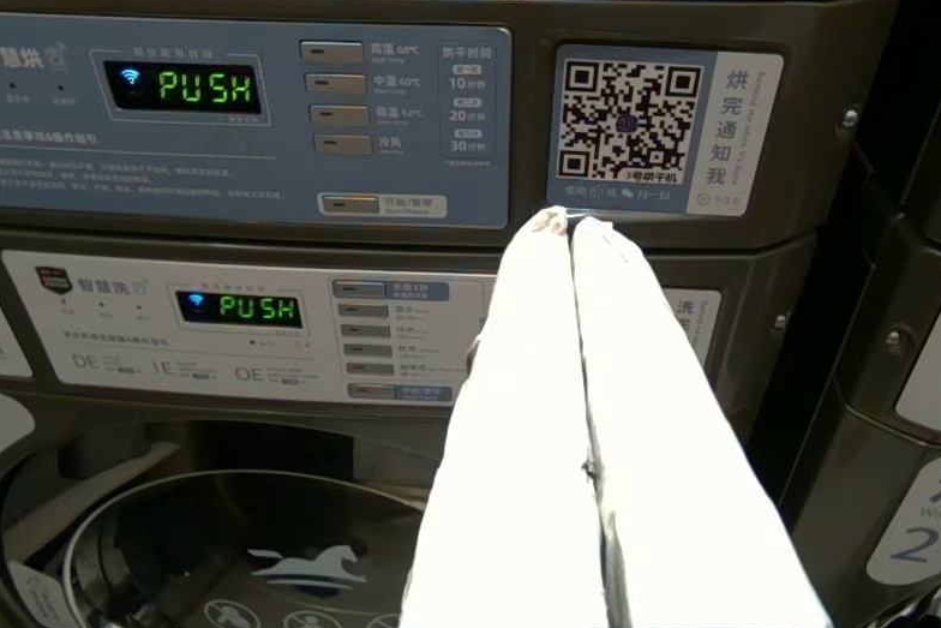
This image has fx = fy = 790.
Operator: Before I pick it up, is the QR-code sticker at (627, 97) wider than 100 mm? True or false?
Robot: False.
